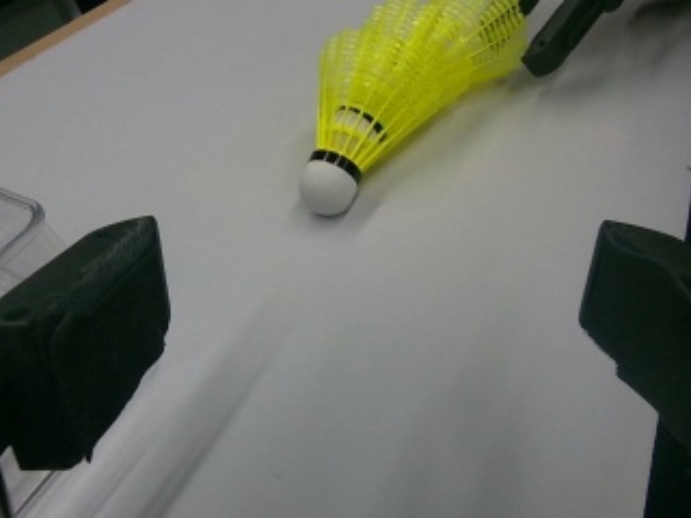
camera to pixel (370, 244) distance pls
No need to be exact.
21 centimetres

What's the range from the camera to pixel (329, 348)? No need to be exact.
18 centimetres

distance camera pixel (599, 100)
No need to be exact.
26 centimetres

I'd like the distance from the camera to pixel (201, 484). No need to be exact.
15 centimetres

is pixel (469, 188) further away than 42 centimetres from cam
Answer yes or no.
no

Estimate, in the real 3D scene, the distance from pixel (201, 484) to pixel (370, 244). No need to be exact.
11 centimetres

